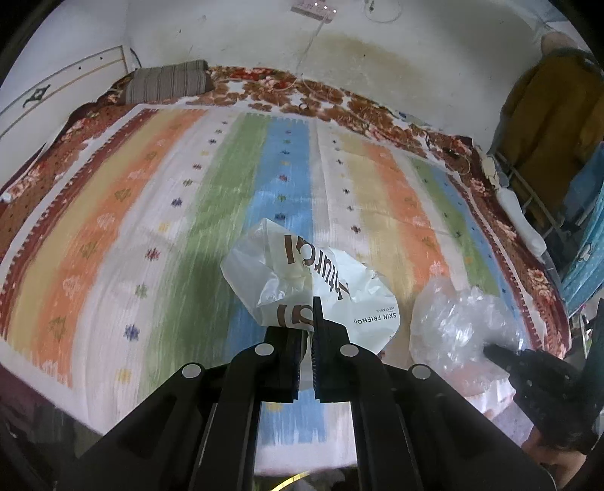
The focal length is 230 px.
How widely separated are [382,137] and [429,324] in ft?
2.789

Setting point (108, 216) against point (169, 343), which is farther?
point (108, 216)

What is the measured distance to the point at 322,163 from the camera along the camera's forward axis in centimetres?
55.1

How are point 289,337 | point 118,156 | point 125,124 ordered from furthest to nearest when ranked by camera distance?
point 125,124
point 118,156
point 289,337

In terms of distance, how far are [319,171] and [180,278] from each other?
389 mm

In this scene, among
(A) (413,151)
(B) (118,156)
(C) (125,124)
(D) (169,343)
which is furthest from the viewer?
(A) (413,151)

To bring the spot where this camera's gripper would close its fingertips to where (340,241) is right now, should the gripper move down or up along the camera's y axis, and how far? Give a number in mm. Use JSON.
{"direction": "up", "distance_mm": 50}

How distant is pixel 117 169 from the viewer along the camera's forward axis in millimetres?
374

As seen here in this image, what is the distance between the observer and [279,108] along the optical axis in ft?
2.365

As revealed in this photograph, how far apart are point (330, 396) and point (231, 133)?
641mm

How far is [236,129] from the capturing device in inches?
22.45

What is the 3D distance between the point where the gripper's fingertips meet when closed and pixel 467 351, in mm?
157

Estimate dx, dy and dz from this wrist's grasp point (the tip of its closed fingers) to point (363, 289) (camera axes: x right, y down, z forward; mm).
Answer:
(44, -5, 37)

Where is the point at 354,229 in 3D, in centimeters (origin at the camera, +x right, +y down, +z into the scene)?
(9.4, -3.9, 43.6)

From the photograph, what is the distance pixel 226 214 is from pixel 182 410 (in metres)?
0.364

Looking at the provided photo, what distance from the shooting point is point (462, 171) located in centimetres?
87.1

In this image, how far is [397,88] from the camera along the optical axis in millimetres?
855

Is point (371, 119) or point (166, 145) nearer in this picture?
point (166, 145)

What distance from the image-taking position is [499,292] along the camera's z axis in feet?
1.493

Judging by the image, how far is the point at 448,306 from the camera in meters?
0.166

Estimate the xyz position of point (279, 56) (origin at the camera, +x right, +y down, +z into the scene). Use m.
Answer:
(-0.120, -0.876, 0.774)

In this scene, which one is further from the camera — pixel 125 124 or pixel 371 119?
pixel 371 119

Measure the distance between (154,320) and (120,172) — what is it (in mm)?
364

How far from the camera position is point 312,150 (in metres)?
0.582

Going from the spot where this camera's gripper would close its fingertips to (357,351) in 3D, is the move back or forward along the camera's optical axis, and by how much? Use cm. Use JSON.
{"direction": "back", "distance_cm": 5.7}

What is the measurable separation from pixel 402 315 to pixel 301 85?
990mm

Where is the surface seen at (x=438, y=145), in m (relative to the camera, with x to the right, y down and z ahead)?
(0.639, -0.499, 0.902)
